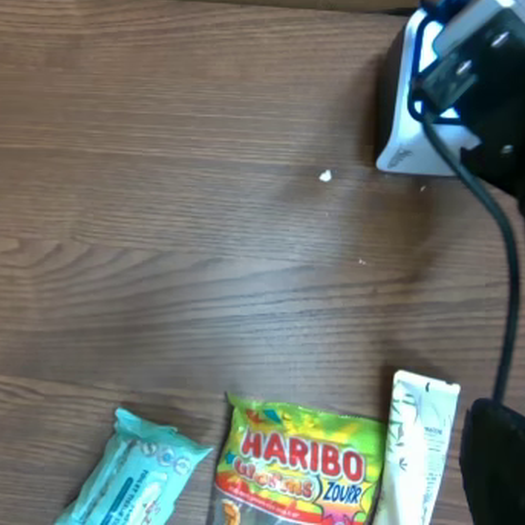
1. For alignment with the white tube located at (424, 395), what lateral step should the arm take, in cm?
Best guess: 18.8 centimetres to the right.
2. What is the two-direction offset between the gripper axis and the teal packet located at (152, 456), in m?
You'd move 0.032 metres to the left and 0.248 metres down.
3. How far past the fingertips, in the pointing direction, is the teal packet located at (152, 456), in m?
0.211 metres or so.
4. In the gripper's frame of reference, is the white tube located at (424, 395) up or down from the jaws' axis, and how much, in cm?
The gripper's vertical error to the white tube located at (424, 395), expressed in its own frame, is 21.1 centimetres down.
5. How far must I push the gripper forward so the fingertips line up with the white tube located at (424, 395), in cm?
It's 23.9 centimetres.
